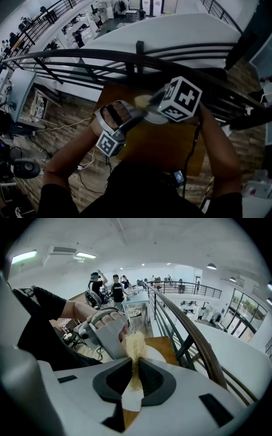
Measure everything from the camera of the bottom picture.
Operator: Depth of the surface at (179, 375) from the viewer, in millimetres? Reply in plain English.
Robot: From the viewpoint of this photo, the surface at (179, 375) is 45 millimetres away.
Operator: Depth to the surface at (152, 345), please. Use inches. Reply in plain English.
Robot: In camera coordinates, the surface at (152, 345) has a depth of 25.4 inches.
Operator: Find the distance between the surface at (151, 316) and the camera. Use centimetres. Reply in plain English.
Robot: The surface at (151, 316) appears at a camera distance of 212.5 centimetres.
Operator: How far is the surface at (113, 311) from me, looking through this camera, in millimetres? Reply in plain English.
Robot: Relative to the camera, the surface at (113, 311) sits at a depth of 155 millimetres.
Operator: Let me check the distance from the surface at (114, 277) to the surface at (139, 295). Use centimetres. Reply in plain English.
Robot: The distance of the surface at (114, 277) from the surface at (139, 295) is about 104.6 centimetres.
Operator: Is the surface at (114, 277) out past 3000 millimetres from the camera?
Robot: nope
